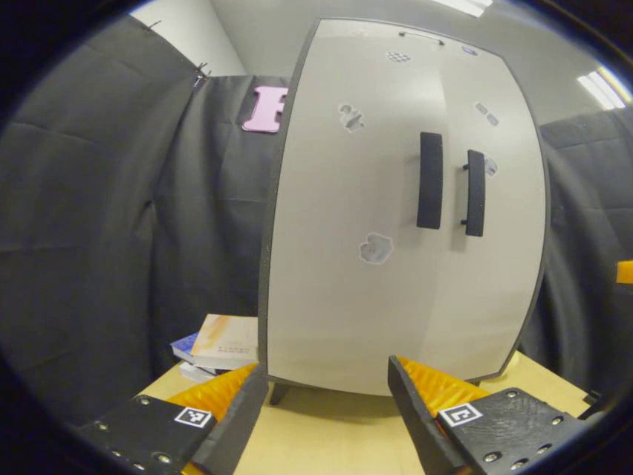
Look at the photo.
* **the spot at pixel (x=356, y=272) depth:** 12.6 in
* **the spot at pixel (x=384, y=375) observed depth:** 12.3 in
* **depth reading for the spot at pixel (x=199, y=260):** 35.5 in
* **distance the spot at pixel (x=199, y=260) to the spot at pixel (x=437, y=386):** 38.7 in
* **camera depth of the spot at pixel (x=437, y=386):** 3.4 in
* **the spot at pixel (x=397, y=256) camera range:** 12.3 in
